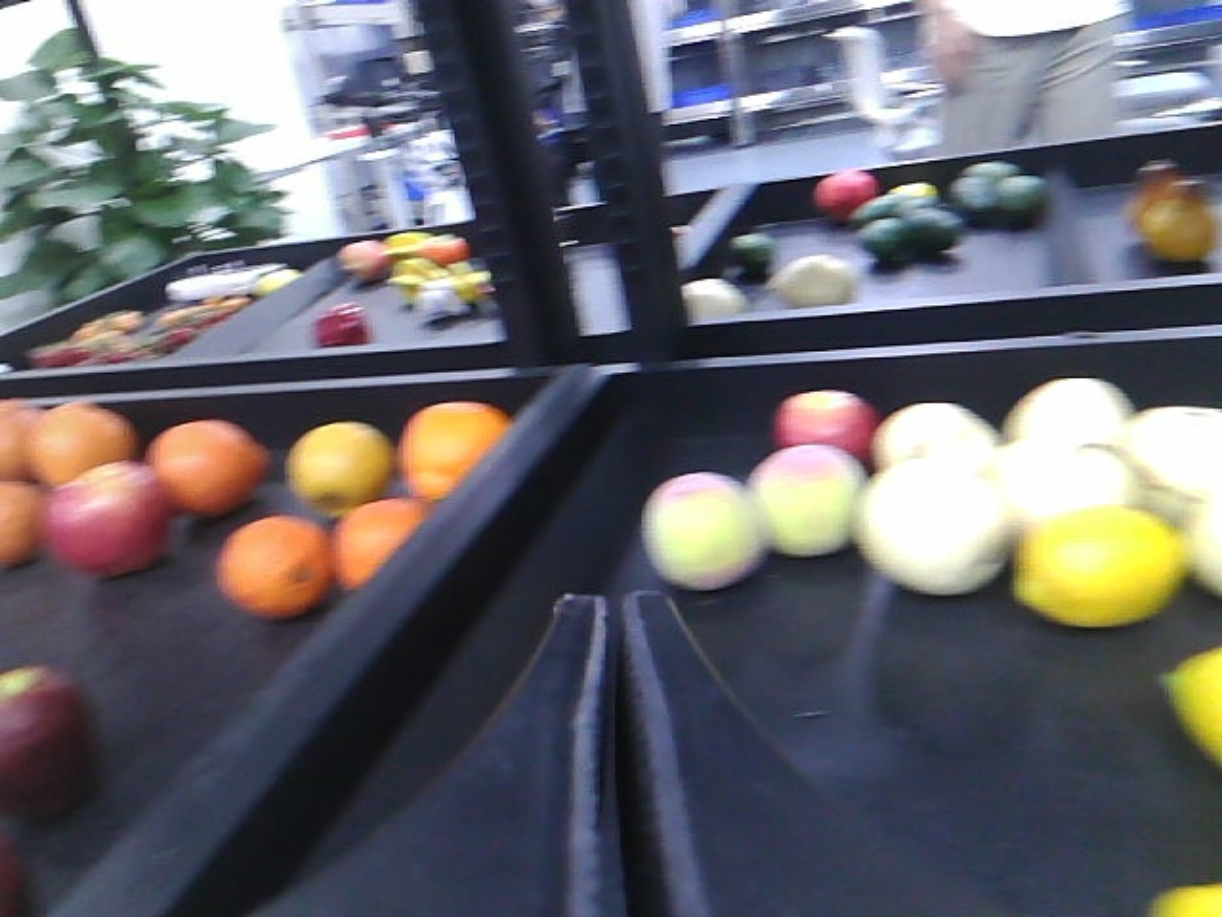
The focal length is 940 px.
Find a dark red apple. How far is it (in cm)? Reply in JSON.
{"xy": [48, 749], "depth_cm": 52.4}
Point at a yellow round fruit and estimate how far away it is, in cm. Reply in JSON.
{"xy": [1100, 564], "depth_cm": 51.1}
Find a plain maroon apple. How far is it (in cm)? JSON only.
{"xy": [107, 516], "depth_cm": 78.4}
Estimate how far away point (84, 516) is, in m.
0.780
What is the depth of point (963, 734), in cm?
48.0
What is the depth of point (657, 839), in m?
0.077
